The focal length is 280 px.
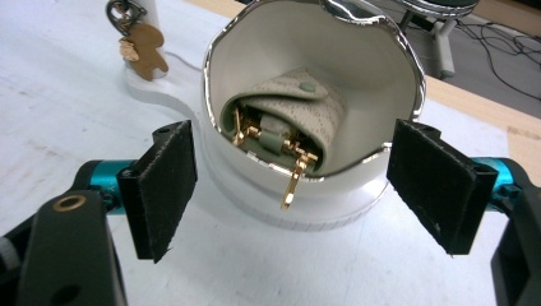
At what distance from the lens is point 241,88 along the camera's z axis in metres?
0.198

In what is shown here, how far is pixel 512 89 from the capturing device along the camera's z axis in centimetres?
144.1

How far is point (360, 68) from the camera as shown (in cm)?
18.3

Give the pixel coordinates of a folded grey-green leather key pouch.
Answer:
(294, 111)

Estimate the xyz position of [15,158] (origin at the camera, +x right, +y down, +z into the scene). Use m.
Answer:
(-0.184, 0.004, 0.200)

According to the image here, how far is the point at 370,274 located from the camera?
0.189 meters

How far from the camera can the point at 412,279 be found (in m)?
0.191

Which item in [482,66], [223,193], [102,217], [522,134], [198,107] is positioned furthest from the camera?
[482,66]

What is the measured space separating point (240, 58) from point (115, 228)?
14.2 cm

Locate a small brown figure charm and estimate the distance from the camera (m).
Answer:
[144, 49], 0.220 m

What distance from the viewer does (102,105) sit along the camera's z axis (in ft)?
0.784

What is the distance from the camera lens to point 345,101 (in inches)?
7.88

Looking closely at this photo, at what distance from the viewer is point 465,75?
1.451 metres

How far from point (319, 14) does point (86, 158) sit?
19.7cm

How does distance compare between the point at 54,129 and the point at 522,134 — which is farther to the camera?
the point at 522,134

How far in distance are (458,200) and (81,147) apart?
0.791 ft

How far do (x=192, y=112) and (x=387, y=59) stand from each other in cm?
15.3

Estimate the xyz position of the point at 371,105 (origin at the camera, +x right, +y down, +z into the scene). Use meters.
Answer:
(0.067, -0.031, 0.181)

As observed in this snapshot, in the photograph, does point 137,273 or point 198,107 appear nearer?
point 137,273
